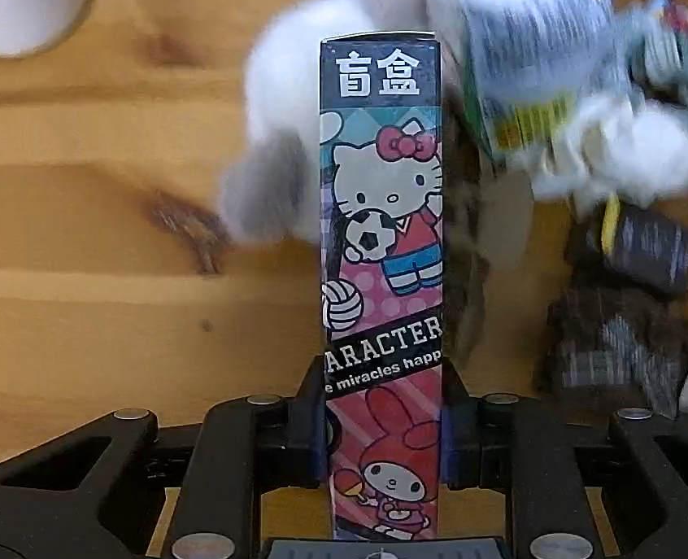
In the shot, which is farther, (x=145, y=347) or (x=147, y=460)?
(x=145, y=347)

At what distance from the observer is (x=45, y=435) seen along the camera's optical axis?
19.9 cm

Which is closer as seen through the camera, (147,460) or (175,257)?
(147,460)

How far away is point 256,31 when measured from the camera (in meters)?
0.27

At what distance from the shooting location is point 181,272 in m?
0.22

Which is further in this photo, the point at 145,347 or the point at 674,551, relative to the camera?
the point at 145,347

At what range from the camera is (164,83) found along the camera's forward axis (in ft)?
0.82

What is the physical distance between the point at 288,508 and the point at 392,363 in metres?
0.10

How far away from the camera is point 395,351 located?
111 mm

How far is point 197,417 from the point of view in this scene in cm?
20.6

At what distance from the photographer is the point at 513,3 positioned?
0.521 ft

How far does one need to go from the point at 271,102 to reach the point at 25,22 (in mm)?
136

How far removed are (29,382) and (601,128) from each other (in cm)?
23.0

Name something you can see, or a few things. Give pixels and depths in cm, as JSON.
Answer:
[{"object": "table", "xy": [3, 280], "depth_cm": 21.5}, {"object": "tall cartoon box", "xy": [383, 215], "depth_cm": 10.8}]

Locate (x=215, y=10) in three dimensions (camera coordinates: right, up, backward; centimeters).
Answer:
(-6.4, 12.9, -26.8)

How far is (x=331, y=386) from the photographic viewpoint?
112mm

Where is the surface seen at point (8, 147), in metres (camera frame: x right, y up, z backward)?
(-0.150, 0.056, -0.234)

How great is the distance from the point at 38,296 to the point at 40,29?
12.3 centimetres
